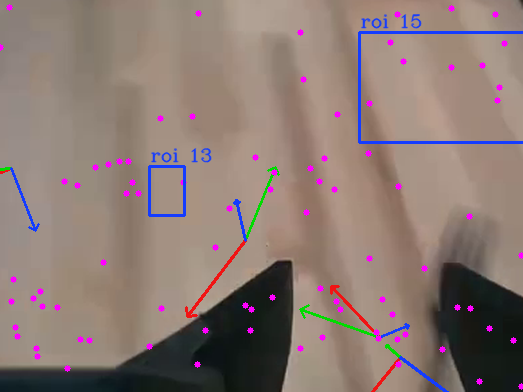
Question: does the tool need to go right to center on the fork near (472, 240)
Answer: yes

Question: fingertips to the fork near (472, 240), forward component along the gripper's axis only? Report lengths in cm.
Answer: 14.0

